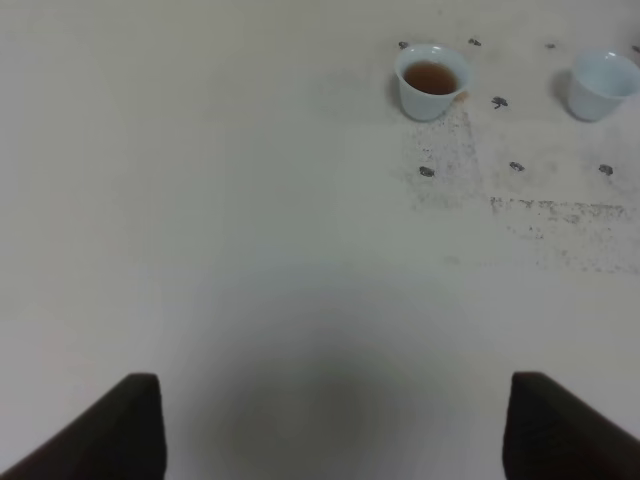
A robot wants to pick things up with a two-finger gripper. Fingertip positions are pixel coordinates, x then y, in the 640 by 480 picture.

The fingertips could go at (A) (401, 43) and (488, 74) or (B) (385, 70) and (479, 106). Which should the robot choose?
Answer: B

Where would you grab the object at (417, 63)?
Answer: [[377, 82], [476, 106]]

